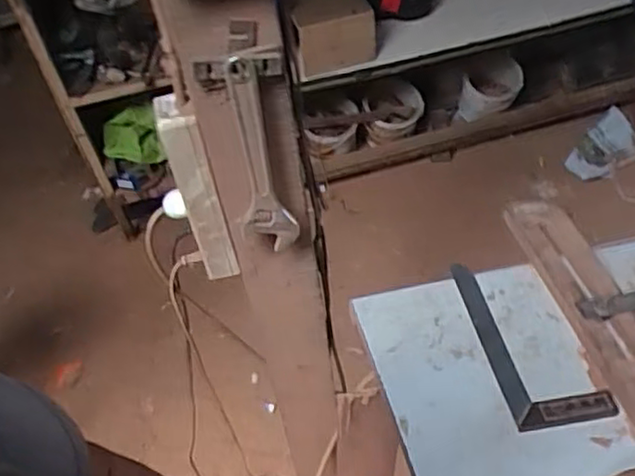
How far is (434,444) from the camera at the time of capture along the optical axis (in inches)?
28.17

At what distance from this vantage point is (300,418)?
1079 mm

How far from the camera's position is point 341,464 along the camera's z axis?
1234 millimetres

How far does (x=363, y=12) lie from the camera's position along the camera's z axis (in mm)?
1645

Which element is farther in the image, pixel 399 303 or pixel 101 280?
pixel 101 280

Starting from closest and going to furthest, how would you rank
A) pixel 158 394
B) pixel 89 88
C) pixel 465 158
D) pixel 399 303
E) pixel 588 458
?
pixel 588 458 < pixel 399 303 < pixel 89 88 < pixel 158 394 < pixel 465 158

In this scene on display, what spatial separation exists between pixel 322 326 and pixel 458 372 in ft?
0.707

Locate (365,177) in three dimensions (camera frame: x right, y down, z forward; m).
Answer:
(0.151, -0.189, 2.096)

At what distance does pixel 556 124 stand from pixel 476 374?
164.9 centimetres

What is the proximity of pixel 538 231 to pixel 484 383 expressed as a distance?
25.8 cm

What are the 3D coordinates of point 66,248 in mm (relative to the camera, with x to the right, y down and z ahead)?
(-797, 34, 2136)

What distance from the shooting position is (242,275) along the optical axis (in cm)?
80.4

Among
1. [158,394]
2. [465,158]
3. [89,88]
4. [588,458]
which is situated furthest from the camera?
[465,158]

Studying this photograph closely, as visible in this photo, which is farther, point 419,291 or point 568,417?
point 419,291

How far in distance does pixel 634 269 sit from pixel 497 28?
1.103 meters

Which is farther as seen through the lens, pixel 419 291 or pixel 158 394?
pixel 158 394

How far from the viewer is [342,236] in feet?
6.727

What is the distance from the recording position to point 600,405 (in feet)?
2.414

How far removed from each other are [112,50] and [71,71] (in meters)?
0.118

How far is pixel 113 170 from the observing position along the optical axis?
1886 mm

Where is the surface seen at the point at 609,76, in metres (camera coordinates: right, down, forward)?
(0.895, -0.496, 2.058)

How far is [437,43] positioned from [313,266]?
3.758ft

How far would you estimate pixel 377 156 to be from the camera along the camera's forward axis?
2.130 meters
